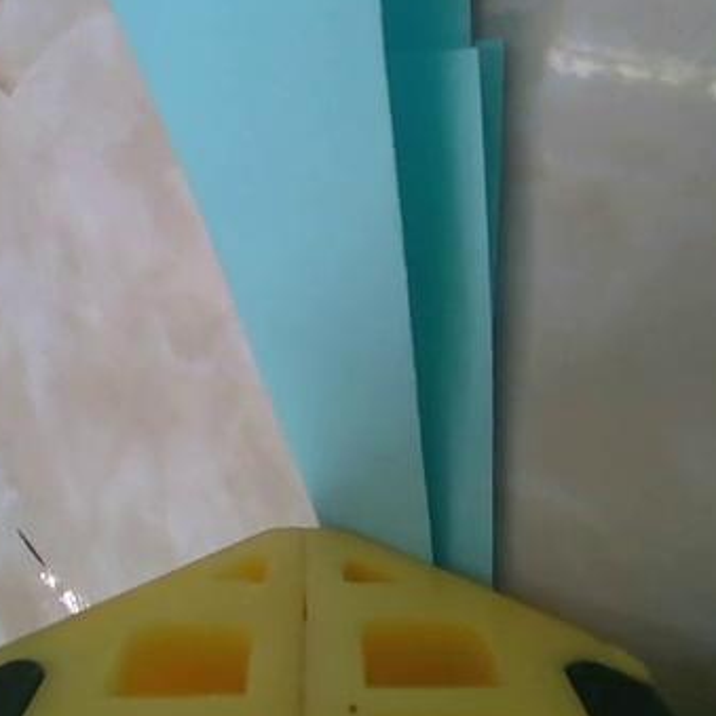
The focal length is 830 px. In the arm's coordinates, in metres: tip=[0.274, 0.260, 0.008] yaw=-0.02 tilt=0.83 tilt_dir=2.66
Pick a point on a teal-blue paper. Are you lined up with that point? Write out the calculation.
Teal-blue paper: at (229, 58)
Where the gripper would land if lowered straight down: (326, 564)
Offset right in the image ≈ -0.002 m
Offset up in the image ≈ 0.056 m
Image right, in the arm's axes = (cos(yaw), sin(yaw)) = (cos(-0.02), sin(-0.02)) = (1.000, -0.020)
Image up, in the arm's axes = (-sin(yaw), cos(yaw)) = (0.020, 1.000)
Move = offset right · image right + offset up · image up = -0.002 · (1.000, -0.020) + 0.056 · (0.020, 1.000) = (-0.001, 0.056) m
Goal = tip + move = (0.274, 0.260) + (-0.001, 0.056) = (0.273, 0.316) m
Length of the move = √((-0.001)² + 0.056²) = 0.056 m
Lined up (within 0.02 m)? 0.056 ≥ 0.02, so no
